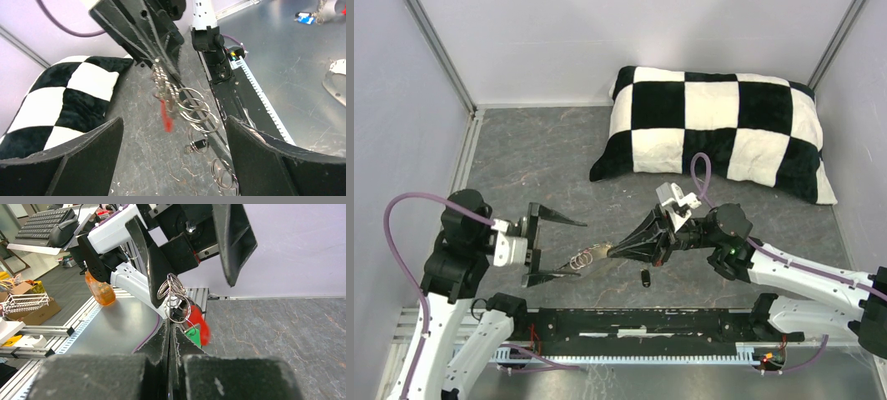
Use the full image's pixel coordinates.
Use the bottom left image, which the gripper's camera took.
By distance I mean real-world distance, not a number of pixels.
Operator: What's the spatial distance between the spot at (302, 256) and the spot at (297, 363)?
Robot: 38.7 centimetres.
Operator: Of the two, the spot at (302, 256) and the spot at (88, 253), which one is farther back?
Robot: The spot at (302, 256).
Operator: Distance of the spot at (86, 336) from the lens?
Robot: 65.6 centimetres.
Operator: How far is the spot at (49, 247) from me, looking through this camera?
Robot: 49.0 centimetres.
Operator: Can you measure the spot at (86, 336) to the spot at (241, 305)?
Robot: 58.7 centimetres.
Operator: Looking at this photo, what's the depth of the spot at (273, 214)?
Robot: 55.6 centimetres.
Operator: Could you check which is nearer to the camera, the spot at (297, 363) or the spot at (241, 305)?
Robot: The spot at (297, 363).
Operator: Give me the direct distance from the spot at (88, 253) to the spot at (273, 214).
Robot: 56.2 centimetres.
